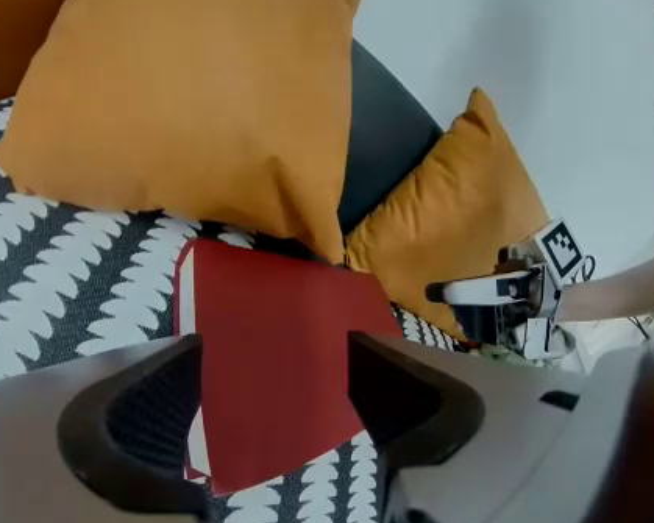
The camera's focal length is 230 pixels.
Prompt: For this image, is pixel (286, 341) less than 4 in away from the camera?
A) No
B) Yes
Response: A

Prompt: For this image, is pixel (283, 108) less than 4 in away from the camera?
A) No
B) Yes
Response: A

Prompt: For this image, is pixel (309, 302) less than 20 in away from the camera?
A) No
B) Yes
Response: B

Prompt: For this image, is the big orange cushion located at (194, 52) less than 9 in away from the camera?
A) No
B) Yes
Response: B

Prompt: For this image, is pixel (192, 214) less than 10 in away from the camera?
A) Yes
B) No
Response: A

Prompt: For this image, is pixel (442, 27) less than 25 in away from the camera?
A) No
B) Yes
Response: B

